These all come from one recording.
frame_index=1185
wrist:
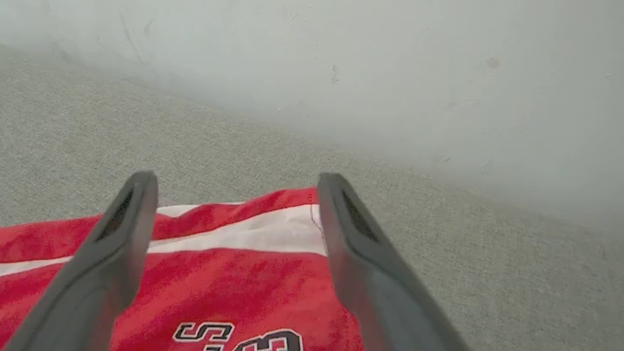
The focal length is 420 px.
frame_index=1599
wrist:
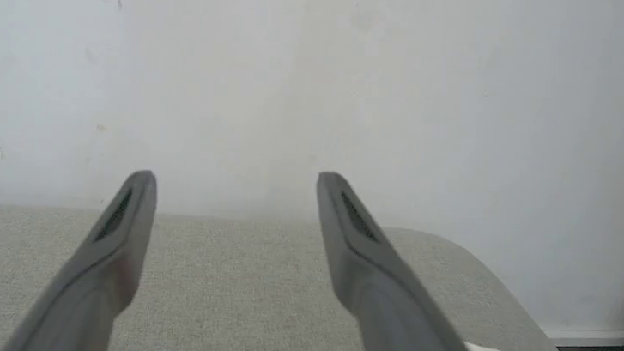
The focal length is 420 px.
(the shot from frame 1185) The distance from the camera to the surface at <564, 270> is 28 cm.
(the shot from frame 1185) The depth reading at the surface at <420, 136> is 43 cm.
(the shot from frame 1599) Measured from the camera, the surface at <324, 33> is 48 cm away.
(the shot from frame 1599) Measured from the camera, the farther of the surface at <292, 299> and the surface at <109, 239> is the surface at <292, 299>.
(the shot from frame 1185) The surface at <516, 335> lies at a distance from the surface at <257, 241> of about 14 cm.
